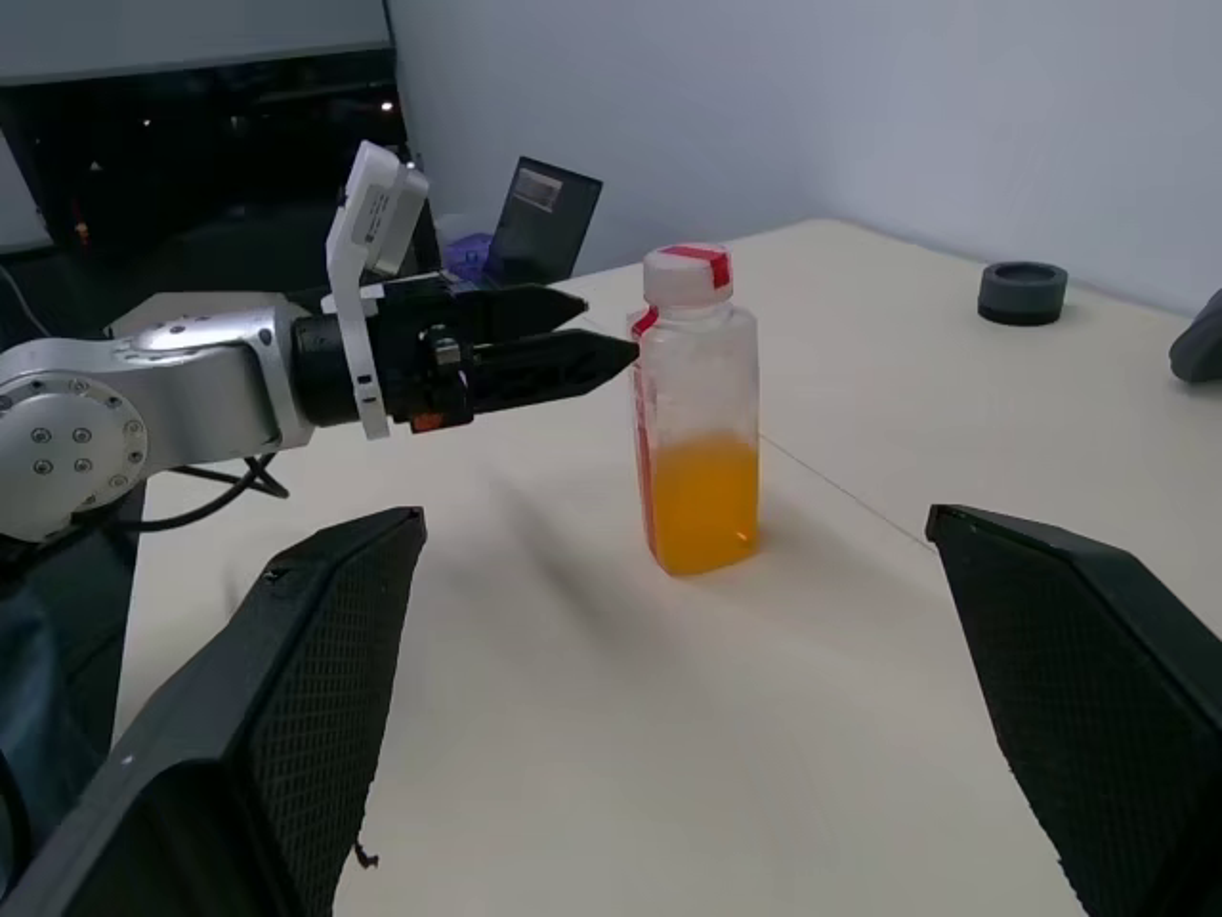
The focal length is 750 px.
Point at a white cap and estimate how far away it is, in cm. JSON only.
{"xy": [684, 276], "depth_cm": 30.8}
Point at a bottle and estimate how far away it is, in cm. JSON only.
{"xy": [697, 367], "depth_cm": 32.6}
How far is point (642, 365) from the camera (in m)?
0.33
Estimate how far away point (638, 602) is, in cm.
37.9
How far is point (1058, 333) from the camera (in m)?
0.62
